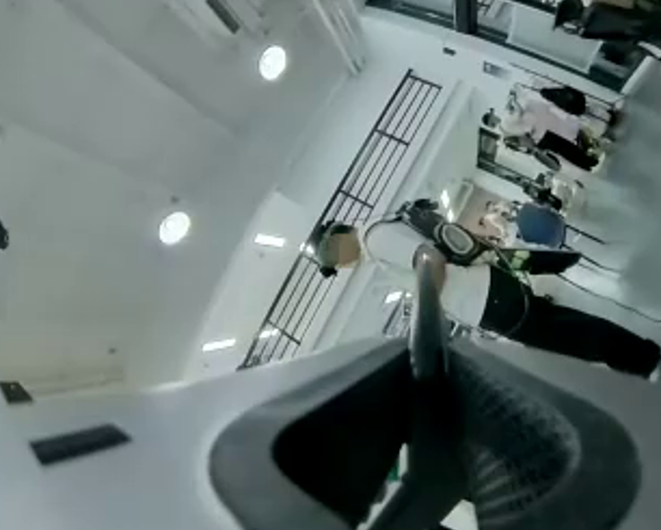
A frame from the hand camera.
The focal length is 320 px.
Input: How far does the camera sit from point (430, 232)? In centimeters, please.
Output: about 130.0 centimeters
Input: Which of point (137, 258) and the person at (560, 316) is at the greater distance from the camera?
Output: point (137, 258)
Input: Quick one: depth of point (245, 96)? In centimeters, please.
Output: about 457.7 centimeters
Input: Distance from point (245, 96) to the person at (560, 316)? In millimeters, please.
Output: about 4926 millimeters
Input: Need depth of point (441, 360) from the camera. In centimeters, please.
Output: about 10.1 centimeters
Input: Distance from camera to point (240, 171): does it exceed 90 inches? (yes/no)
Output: yes
